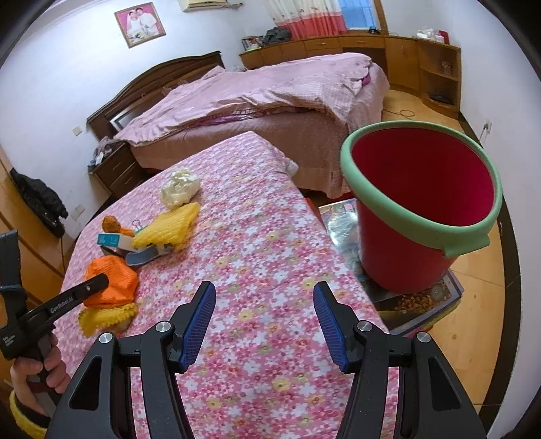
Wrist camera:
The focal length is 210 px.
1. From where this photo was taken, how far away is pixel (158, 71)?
Approximately 1.74 meters
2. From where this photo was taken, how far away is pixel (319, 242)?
Approximately 0.20 meters
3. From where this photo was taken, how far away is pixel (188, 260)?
Approximately 0.23 meters
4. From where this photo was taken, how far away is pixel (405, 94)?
Approximately 1.85 meters
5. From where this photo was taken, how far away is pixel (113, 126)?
Approximately 1.51 meters
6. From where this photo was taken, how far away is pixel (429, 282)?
Approximately 0.27 meters
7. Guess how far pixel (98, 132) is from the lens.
Approximately 1.44 meters
